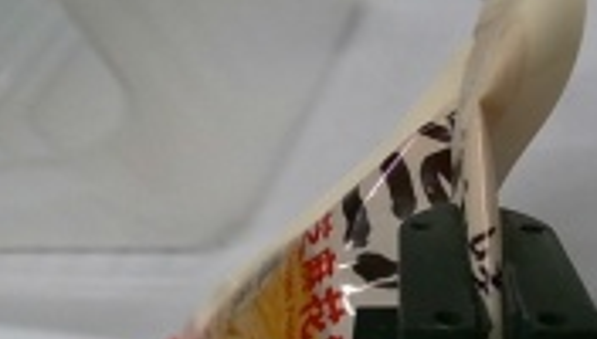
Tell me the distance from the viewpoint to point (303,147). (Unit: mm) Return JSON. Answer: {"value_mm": 245}
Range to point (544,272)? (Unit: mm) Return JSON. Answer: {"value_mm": 86}
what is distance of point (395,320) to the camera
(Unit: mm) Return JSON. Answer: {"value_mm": 91}
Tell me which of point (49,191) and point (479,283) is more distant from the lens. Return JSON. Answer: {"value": "point (49,191)"}
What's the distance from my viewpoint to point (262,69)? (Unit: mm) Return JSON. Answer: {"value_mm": 238}
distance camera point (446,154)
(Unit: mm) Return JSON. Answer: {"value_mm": 122}
